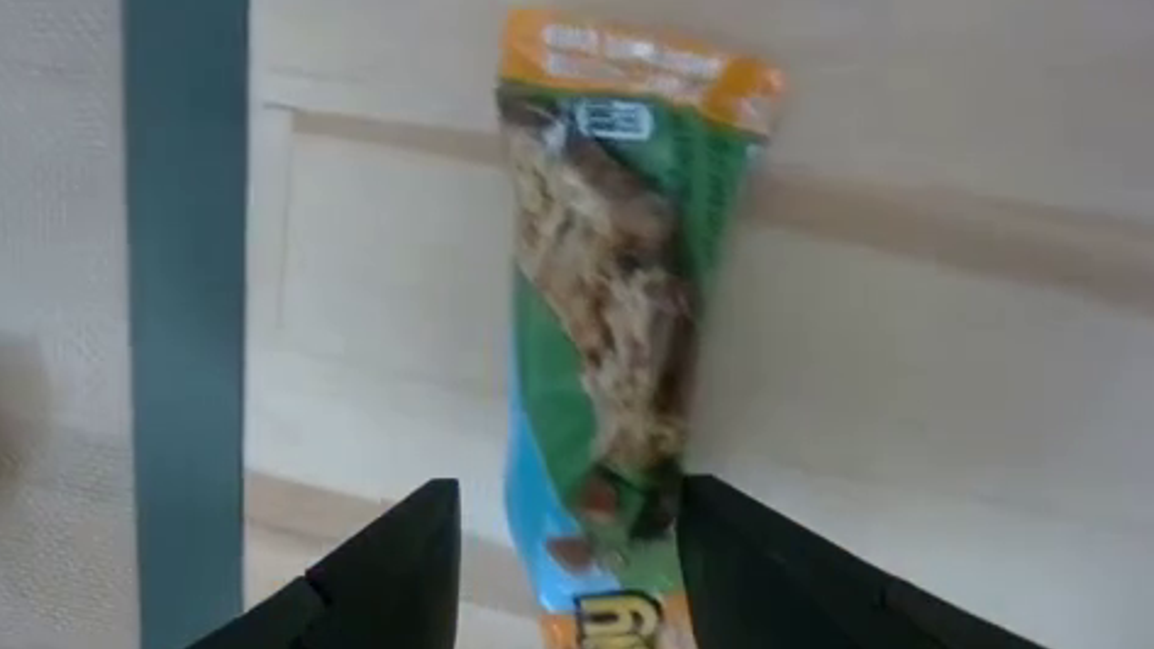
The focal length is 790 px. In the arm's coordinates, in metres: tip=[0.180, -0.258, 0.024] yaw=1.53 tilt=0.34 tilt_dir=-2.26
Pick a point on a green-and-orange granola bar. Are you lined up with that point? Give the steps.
Green-and-orange granola bar: pixel (608, 350)
Going straight down, the gripper lands at: (587, 500)
Error right in the image ~ 0.003 m
Error up in the image ~ 0.023 m
Image right, in the arm's axes = (cos(yaw), sin(yaw)) = (cos(1.53), sin(1.53)) = (0.041, 0.999)
Image up, in the arm's axes = (-sin(yaw), cos(yaw)) = (-0.999, 0.041)
Move = error right * image right + error up * image up = 0.003 * (0.041, 0.999) + 0.023 * (-0.999, 0.041) = (-0.023, 0.004) m
Target = tip + move = (0.180, -0.258) + (-0.023, 0.004) = (0.157, -0.254) m
Distance to move = sqrt((-0.023)**2 + 0.004**2) = 0.023 m
Lined up (within 0.02 m)? 0.023 >= 0.02, so no
